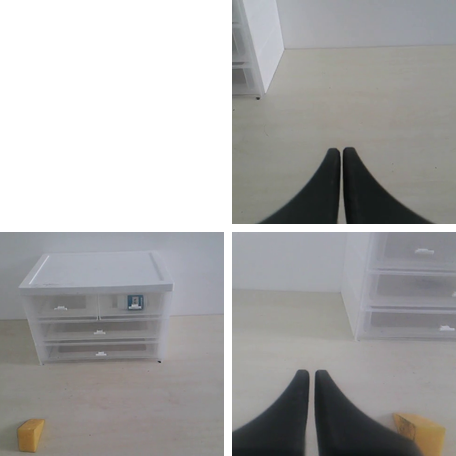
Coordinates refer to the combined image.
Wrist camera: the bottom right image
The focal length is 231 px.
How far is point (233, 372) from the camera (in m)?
0.386
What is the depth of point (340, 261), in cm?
62.7
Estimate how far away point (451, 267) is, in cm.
40.6
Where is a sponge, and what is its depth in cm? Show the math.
Position in the image: (419, 434)
Endpoints: (393, 420), (443, 445)
Size in pixels = √((443 - 393)² + (445 - 420)²) = 56 px
Actual size ≈ 6.7 cm
Depth = focal length × actual size / size in pixels = 231 × 6.7 / 56 = 27.6 cm
